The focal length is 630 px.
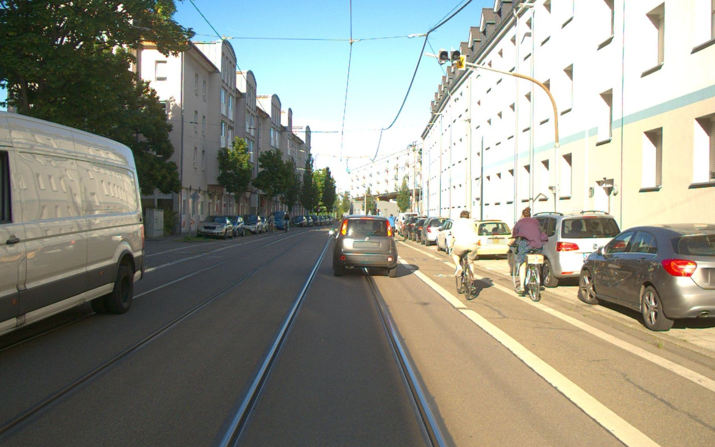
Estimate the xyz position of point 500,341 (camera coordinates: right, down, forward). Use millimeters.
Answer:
(1840, 1447, 8131)

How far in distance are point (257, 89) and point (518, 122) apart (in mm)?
45318

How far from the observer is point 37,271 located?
22.6ft

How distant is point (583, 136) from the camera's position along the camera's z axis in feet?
71.1

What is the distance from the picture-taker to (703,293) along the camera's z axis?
848 cm

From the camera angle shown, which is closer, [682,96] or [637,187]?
[682,96]

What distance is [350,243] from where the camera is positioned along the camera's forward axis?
612 inches

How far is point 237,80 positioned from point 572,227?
54.1 meters

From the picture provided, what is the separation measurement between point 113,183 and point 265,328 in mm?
3137

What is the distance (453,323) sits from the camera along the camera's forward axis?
937 centimetres

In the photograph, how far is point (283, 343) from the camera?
7665 mm

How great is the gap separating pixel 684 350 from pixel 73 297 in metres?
7.58

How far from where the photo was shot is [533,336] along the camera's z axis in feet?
28.2

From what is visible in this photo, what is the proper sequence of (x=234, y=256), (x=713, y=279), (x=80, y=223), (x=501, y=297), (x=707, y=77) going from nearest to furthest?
(x=80, y=223) → (x=713, y=279) → (x=501, y=297) → (x=707, y=77) → (x=234, y=256)

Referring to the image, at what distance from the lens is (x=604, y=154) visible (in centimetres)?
2016

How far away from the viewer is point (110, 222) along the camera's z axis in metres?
9.04

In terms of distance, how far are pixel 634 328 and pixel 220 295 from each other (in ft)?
24.1

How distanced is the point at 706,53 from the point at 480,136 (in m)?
24.3

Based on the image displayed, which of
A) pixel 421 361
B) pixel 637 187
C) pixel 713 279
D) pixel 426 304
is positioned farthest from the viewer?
pixel 637 187

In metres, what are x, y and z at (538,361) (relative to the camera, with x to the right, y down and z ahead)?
(2.02, 1.47, 7.10)

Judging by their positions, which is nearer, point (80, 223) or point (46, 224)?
point (46, 224)

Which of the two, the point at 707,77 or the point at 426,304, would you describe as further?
the point at 707,77

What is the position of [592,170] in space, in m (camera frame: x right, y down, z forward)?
(7.82, -1.67, 20.97)
